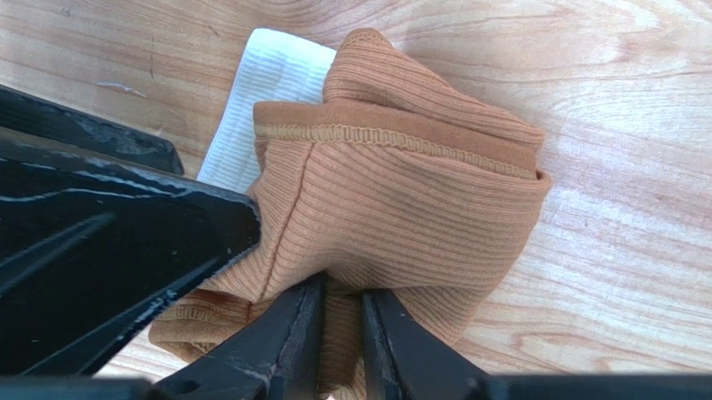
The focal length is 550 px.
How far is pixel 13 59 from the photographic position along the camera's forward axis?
182 mm

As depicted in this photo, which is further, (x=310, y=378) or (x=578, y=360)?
(x=578, y=360)

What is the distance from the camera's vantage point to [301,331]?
10.4 cm

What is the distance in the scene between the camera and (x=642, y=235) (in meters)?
0.149

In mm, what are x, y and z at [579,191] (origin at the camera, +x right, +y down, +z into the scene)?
(61, -2, 151)

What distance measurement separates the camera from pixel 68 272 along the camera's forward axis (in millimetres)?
96

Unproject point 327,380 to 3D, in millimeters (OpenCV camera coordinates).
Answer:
(-7, 45, 133)

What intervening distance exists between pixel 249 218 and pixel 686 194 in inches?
4.49

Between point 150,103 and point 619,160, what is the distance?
0.140 m

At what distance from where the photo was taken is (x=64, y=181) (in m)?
0.091

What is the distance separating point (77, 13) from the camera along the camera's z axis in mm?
175

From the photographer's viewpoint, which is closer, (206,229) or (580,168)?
(206,229)

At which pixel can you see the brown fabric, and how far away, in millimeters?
(406, 181), 116 millimeters

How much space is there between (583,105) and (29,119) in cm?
14.3

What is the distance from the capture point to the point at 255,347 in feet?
0.305

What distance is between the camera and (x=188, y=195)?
0.107 meters

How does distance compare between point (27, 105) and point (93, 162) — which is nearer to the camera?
point (93, 162)

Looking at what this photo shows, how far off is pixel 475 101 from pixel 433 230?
30 mm
